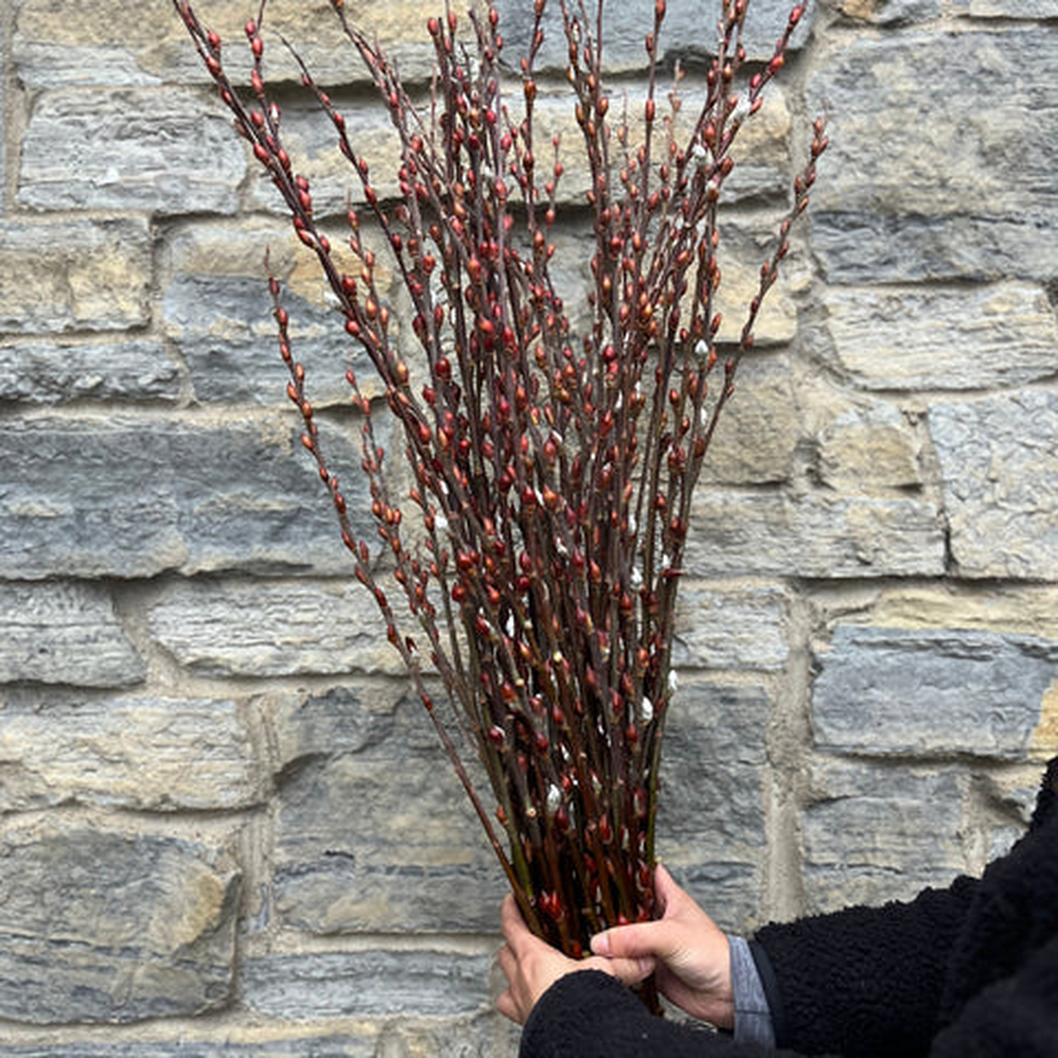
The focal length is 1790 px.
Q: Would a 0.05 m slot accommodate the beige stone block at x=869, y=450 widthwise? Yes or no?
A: No.
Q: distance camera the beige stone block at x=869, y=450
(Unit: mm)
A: I'd estimate 1423 mm.
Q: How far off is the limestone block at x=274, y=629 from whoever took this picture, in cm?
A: Somewhere near 143.7 cm.
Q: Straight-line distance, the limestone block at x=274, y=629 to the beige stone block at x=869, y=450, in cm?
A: Looks like 49.7 cm.
